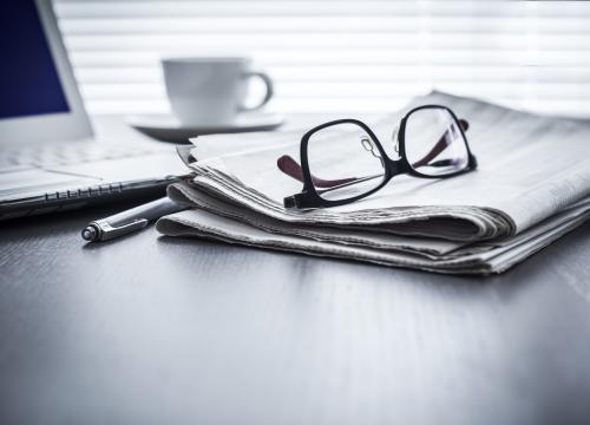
(1) Please estimate the real-world length of the white saucer, taking its longest visible dimension.
Solution: 6 in
(2) I wonder which is bigger, the white coffee cup or the eyeglasses.
Solution: the eyeglasses
(3) Am I right that the pen @ 129,220 is wider than 1 in? (Y/N)
Solution: N
(4) How much distance lies between the pen @ 129,220 and the white saucer @ 188,131, point to point?
Solution: 11 in
(5) I'm curious how wide the eyeglass lens @ 343,162 is.
Solution: 2 in
